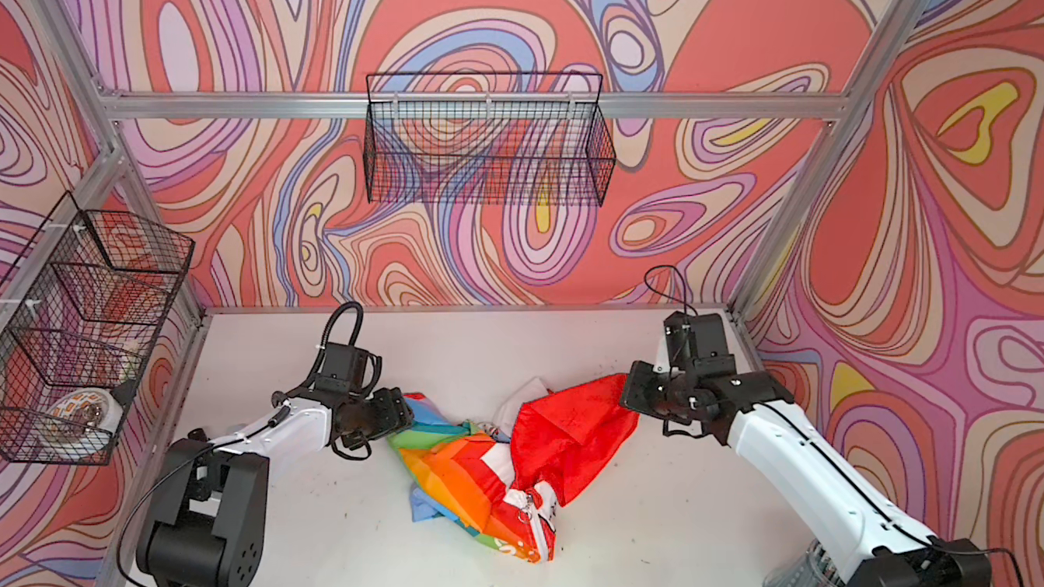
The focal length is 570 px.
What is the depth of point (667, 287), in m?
1.235
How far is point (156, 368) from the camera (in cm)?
111.5
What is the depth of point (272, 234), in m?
1.124
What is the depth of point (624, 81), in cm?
91.3
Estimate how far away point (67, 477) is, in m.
0.858
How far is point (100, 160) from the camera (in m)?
0.931
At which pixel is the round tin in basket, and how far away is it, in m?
(85, 417), 0.717 m
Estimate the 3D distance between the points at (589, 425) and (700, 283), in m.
0.565
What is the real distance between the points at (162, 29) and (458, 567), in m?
0.920
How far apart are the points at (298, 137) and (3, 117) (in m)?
0.406
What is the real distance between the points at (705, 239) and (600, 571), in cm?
68.6
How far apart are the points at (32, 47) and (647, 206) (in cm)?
100.4
